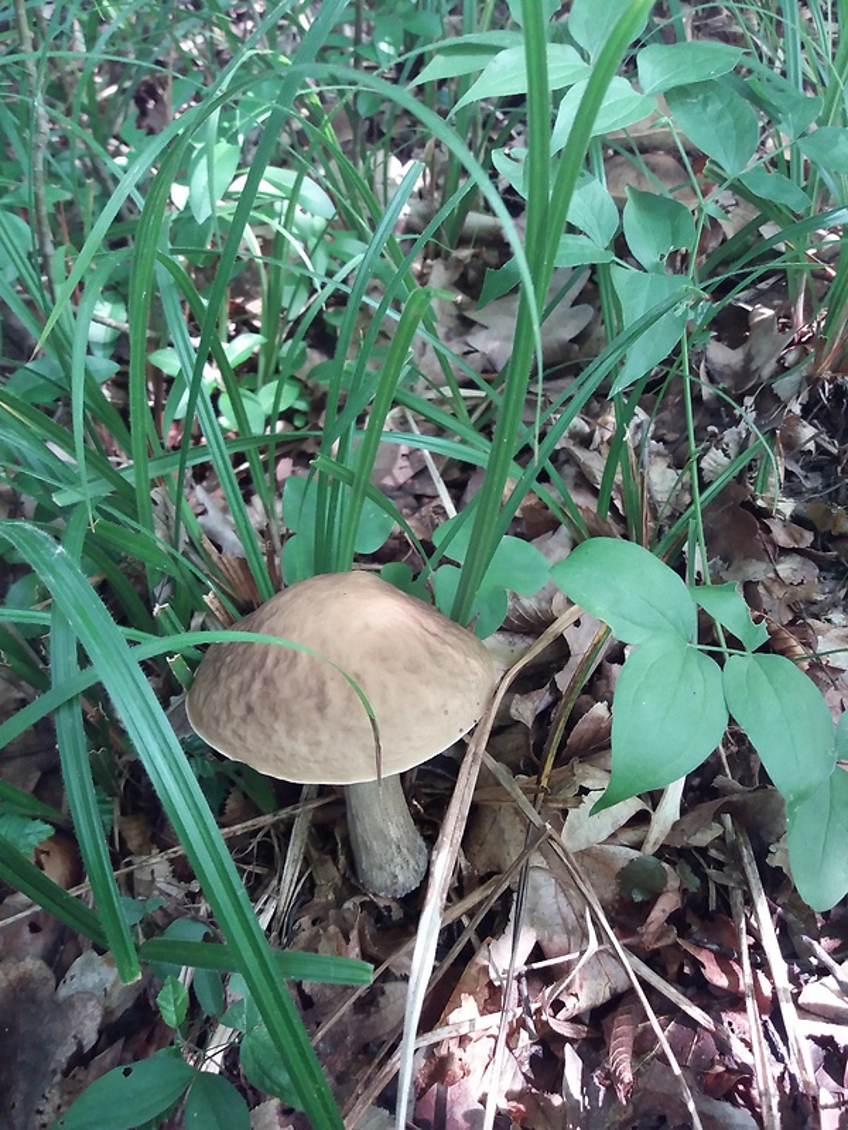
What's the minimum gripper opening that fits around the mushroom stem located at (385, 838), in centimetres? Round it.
3 centimetres, roughly.

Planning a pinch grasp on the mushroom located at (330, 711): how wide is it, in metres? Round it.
0.10 metres or so.

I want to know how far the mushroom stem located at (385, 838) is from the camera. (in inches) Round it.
It's 13 inches away.

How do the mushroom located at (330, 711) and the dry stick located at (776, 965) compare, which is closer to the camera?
The mushroom is nearer.

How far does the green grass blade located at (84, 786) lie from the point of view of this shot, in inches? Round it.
Its depth is about 10 inches.

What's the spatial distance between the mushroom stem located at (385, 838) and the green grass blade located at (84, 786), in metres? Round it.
Around 0.12 metres.

